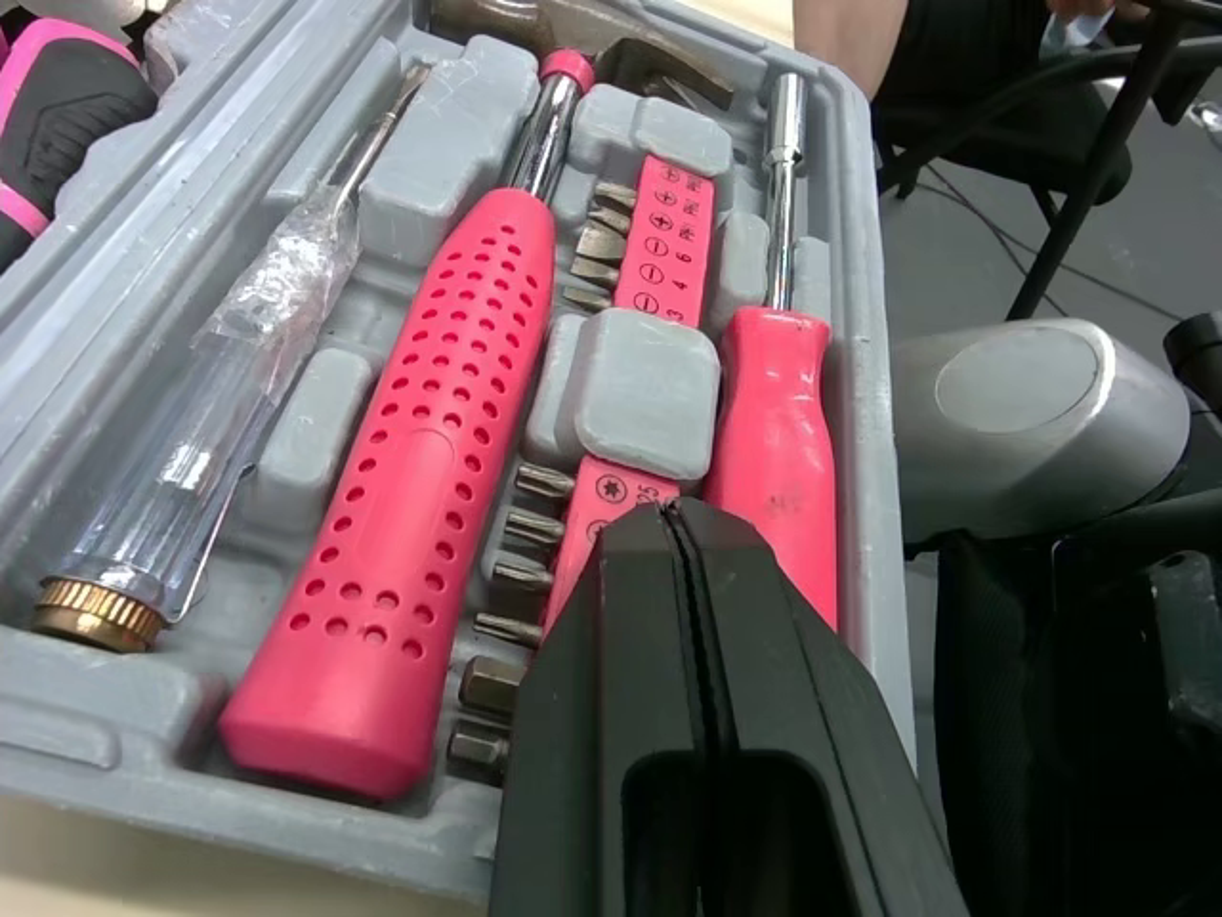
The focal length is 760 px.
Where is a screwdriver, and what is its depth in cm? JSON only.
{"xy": [774, 472], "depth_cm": 11.8}
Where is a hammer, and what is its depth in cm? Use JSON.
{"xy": [634, 56], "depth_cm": 17.6}
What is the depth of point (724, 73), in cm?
18.9
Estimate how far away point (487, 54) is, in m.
0.16
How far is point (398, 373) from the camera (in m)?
0.11
